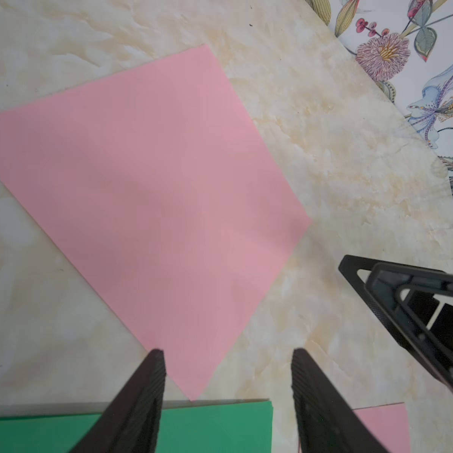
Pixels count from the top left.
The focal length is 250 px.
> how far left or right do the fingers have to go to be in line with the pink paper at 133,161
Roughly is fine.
6 cm to the left
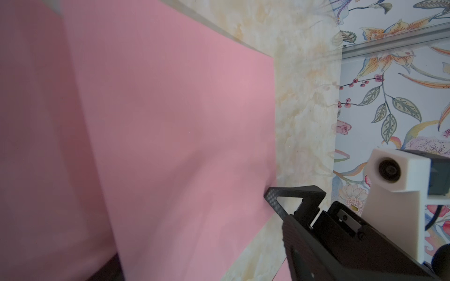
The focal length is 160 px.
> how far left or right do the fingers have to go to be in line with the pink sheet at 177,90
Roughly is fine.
3 cm to the left
